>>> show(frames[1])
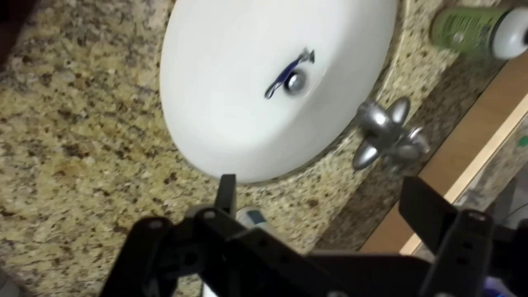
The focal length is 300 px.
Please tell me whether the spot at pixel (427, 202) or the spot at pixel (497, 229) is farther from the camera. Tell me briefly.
The spot at pixel (427, 202).
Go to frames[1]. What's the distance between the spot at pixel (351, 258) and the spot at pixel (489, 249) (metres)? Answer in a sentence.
It's about 0.041 m.
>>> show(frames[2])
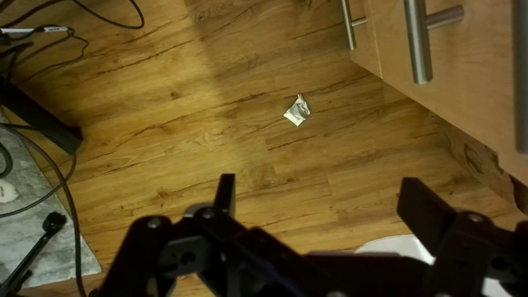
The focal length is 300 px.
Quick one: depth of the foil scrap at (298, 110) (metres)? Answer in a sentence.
I'd say 0.969 m.
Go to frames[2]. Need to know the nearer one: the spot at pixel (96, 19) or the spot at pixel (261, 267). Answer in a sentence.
The spot at pixel (261, 267) is in front.
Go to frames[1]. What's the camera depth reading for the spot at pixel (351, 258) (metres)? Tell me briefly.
About 0.096 m.
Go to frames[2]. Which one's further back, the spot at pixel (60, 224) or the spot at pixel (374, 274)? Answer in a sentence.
The spot at pixel (60, 224) is farther.
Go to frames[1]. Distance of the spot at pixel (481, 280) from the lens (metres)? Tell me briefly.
0.077 m, roughly.
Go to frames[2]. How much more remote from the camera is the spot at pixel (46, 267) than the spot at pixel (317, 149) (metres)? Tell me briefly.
Just about 0.259 m.
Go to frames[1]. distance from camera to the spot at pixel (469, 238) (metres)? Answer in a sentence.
I'd say 0.096 m.
